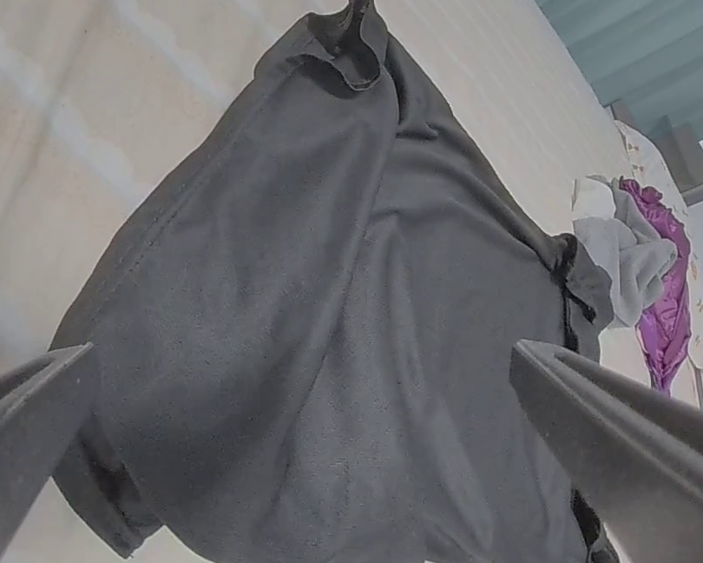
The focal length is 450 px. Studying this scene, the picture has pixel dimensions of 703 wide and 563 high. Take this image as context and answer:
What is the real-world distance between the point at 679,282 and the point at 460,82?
61.6 cm

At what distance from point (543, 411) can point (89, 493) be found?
0.145 m

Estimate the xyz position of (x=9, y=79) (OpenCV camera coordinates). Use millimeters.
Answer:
(-141, -74, 140)

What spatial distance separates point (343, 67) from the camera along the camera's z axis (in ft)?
0.930

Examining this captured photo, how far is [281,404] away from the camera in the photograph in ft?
0.640

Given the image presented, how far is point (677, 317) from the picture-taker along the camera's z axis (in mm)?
779

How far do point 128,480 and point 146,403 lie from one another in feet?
0.093

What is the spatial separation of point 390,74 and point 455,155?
0.316 ft

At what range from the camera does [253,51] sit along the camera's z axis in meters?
0.245

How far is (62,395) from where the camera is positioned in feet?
0.283

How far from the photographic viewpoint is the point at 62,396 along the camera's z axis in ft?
0.281

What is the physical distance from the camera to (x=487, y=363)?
35.4cm

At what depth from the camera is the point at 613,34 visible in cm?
139.5

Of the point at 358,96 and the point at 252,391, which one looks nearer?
the point at 252,391

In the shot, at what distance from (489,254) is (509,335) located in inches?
2.84

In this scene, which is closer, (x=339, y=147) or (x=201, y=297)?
(x=201, y=297)

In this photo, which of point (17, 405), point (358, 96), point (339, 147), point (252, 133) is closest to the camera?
point (17, 405)

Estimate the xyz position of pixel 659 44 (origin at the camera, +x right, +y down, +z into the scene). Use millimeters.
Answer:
(1205, -798, 1371)

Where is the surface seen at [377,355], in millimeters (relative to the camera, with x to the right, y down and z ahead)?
(15, 41, 255)

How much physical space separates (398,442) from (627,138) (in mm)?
1529

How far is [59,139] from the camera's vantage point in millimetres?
157

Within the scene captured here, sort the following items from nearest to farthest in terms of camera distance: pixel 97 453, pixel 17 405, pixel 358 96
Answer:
pixel 17 405 < pixel 97 453 < pixel 358 96
